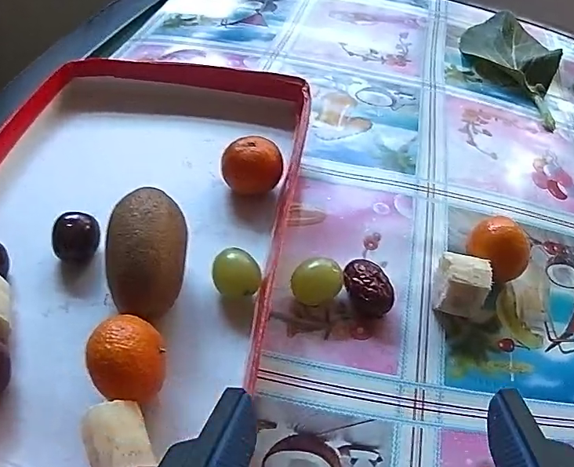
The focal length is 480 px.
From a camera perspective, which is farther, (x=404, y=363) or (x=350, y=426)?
(x=404, y=363)

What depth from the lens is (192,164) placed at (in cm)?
29.6

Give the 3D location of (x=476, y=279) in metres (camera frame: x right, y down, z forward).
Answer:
(0.089, 0.021, 0.214)

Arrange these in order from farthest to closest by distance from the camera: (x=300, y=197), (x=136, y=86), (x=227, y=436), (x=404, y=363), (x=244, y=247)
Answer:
(x=136, y=86) → (x=300, y=197) → (x=244, y=247) → (x=404, y=363) → (x=227, y=436)

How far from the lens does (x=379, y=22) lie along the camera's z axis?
46.4cm

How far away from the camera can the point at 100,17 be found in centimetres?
46.1

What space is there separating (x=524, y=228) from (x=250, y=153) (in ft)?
0.573

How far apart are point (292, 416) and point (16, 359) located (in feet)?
0.440

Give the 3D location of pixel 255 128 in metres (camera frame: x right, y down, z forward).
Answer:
(-0.023, -0.071, 0.325)

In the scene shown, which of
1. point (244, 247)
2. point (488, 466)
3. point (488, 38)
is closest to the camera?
point (488, 466)

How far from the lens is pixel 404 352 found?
218 millimetres

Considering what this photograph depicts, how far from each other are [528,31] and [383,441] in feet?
1.650

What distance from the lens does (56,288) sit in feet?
0.746

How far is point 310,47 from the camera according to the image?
0.426 m

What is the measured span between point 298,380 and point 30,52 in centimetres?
168.3

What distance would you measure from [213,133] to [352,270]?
146 millimetres

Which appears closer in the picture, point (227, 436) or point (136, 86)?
point (227, 436)

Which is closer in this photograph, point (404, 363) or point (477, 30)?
point (404, 363)

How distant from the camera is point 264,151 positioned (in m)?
0.264

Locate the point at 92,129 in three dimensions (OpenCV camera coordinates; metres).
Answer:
(-0.140, -0.074, 0.318)

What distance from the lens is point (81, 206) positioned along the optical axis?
0.267m

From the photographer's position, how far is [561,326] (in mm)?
231

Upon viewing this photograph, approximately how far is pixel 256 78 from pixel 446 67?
0.203 metres
